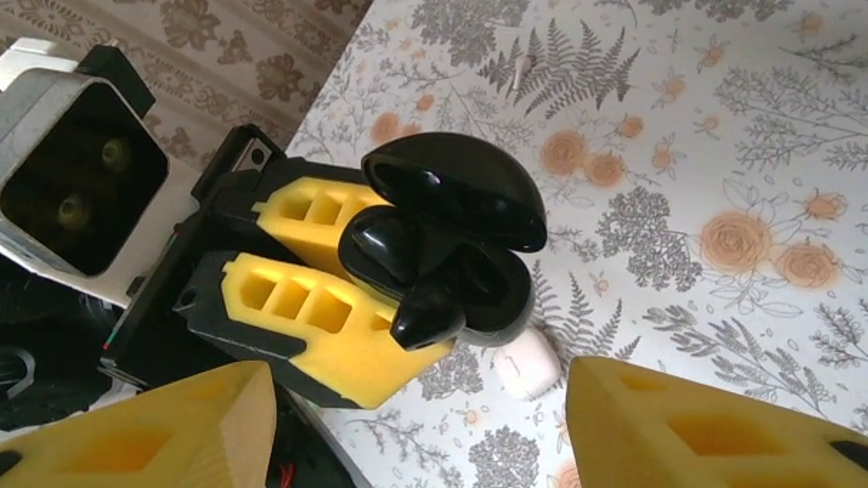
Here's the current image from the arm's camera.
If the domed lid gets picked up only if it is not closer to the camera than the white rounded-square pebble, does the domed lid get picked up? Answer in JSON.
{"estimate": "no"}

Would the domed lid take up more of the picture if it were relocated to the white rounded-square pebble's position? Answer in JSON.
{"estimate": "no"}

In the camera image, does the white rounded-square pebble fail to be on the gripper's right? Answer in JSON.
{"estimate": "no"}

